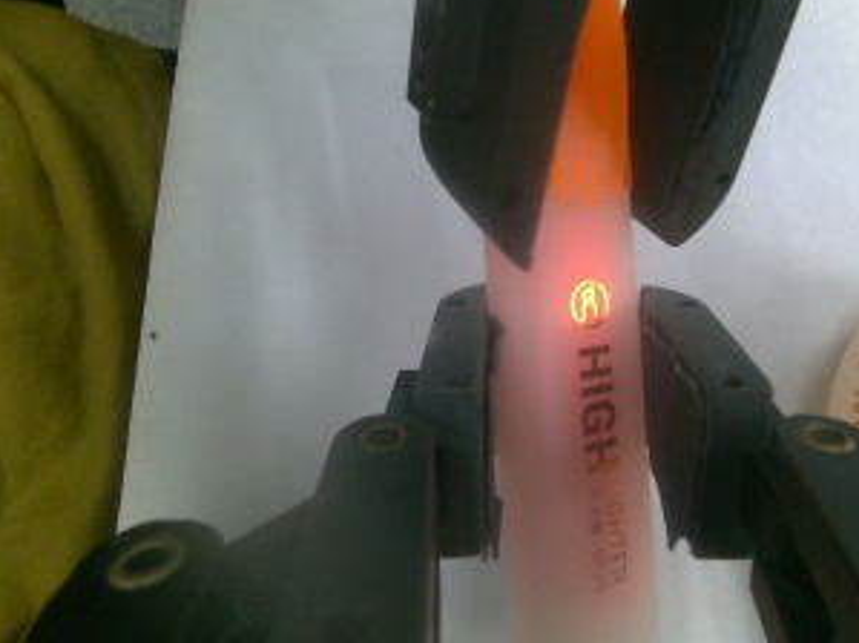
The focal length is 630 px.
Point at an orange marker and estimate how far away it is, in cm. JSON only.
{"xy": [564, 305], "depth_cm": 7.2}
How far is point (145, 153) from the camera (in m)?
0.247
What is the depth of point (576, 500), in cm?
7.2
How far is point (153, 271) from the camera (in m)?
0.129
